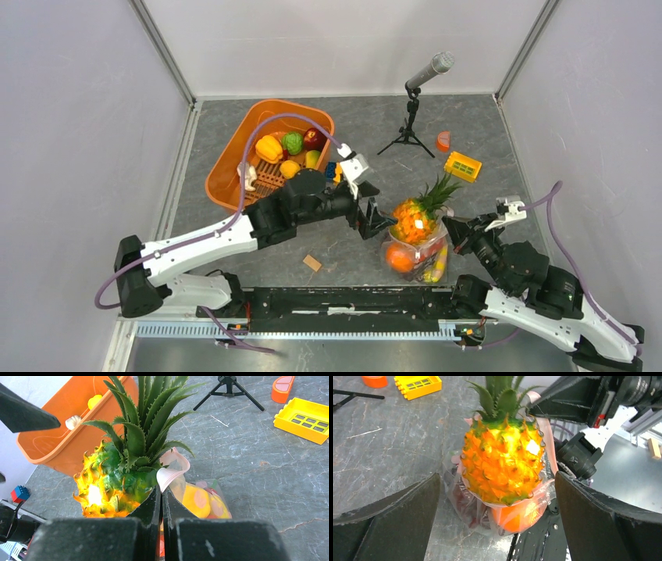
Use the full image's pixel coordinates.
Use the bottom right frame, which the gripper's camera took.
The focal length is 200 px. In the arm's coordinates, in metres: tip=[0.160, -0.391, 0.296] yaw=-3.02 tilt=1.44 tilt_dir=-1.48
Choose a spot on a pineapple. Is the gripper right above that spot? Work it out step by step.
Pineapple: at (503, 461)
Going straight down, the gripper lands at: (464, 536)
Offset right in the picture ≈ 0.015 m
Offset up in the picture ≈ 0.035 m
Picture right, in the arm's axes = (cos(yaw), sin(yaw)) = (cos(-3.02), sin(-3.02)) = (-0.993, -0.121)
Picture up, in the arm's axes = (-sin(yaw), cos(yaw)) = (0.121, -0.993)
Move = offset right × picture right + offset up × picture up = 0.015 × (-0.993, -0.121) + 0.035 × (0.121, -0.993) = (-0.011, -0.037) m
New position = tip + move = (0.160, -0.391) + (-0.011, -0.037) = (0.149, -0.428) m
Distance to move = √((-0.011)² + (-0.037)²) = 0.039 m
Lined up (within 0.02 m)? 0.039 ≥ 0.02, so no
